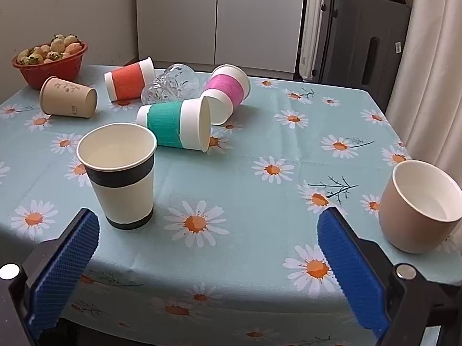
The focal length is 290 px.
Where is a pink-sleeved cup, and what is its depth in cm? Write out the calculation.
Location: (226, 87)
Opposite edges: (208, 81), (237, 106)
Size in pixels = √((237 − 208)² + (106 − 81)²) = 38 px
Physical size ≈ 6.2 cm
Distance = focal length × physical size ÷ size in pixels = 290 × 6.2 ÷ 38 = 47.3 cm
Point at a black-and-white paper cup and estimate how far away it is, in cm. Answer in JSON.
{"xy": [115, 154], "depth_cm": 27.9}
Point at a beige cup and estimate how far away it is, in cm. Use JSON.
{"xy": [427, 192], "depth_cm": 27.1}
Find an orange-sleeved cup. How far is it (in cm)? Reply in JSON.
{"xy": [126, 83], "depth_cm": 50.6}
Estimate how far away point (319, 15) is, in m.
1.313
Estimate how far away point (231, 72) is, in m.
0.482
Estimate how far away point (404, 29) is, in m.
1.005
